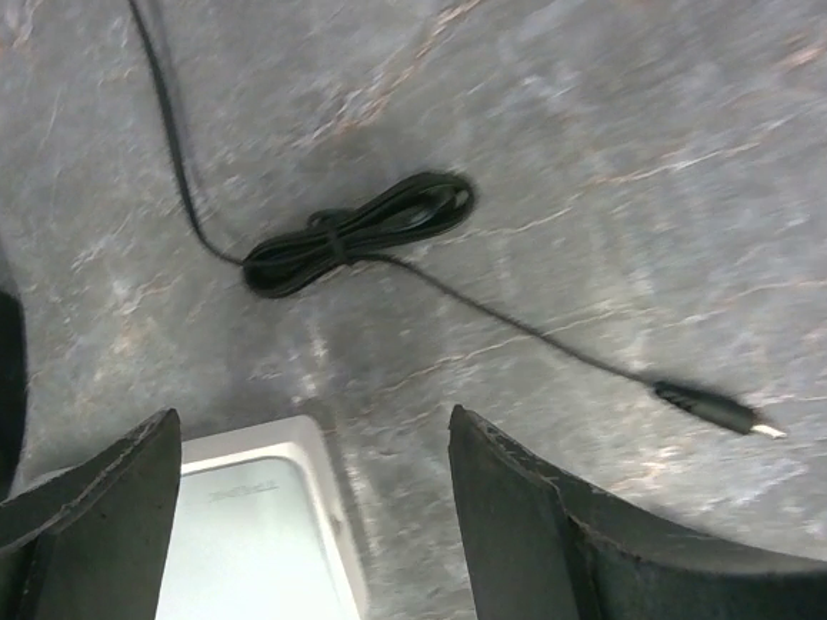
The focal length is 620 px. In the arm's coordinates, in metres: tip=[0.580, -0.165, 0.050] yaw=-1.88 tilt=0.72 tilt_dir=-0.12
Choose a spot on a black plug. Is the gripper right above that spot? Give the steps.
Black plug: pixel (703, 403)
Where the gripper would land: (334, 389)
Offset right in the image ≈ 0.100 m
Offset up in the image ≈ -0.001 m
Image right, in the arm's axes = (cos(yaw), sin(yaw)) = (cos(-1.88), sin(-1.88)) = (-0.304, -0.953)
Image up, in the arm's axes = (-sin(yaw), cos(yaw)) = (0.953, -0.304)
Move = offset right * image right + offset up * image up = 0.100 * (-0.304, -0.953) + (-0.001) * (0.953, -0.304) = (-0.031, -0.095) m
New position = tip + move = (0.580, -0.165) + (-0.031, -0.095) = (0.549, -0.260) m
Length of the move = sqrt((-0.031)^2 + (-0.095)^2) = 0.100 m
Lined up (within 0.02 m)? 0.100 >= 0.02, so no
